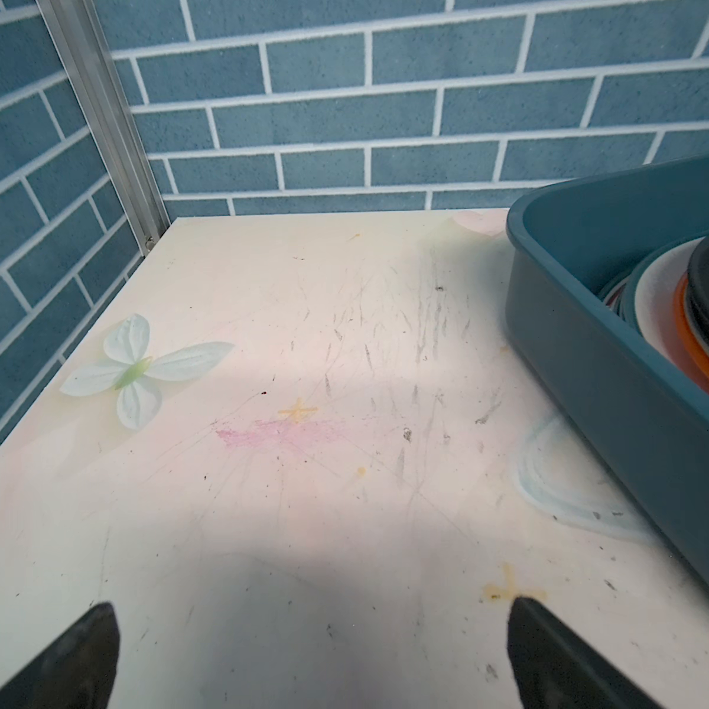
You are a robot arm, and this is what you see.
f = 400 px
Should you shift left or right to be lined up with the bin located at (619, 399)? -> Right.
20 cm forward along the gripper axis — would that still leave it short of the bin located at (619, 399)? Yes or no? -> No.
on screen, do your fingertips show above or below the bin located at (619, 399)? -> Below.
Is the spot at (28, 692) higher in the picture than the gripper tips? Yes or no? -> No.
